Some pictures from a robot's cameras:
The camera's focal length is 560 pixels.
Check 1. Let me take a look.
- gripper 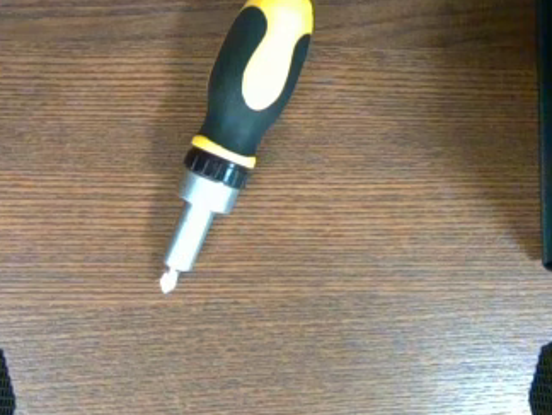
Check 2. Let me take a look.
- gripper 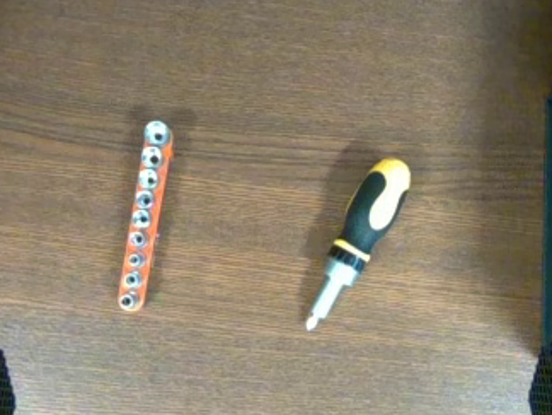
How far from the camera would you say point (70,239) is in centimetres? approximately 36.2 cm
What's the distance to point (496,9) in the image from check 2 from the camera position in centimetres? approximately 39.7 cm
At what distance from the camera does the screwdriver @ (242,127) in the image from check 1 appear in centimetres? approximately 19.1 cm
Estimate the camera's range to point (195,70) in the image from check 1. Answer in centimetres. approximately 21.4 cm
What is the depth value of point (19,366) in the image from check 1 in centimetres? approximately 21.1 cm
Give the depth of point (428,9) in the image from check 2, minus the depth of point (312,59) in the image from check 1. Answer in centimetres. 17.7 cm
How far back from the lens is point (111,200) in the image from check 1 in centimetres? approximately 21.2 cm
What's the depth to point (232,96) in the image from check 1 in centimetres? approximately 18.8 cm
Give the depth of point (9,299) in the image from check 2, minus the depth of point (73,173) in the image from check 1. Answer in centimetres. 14.5 cm
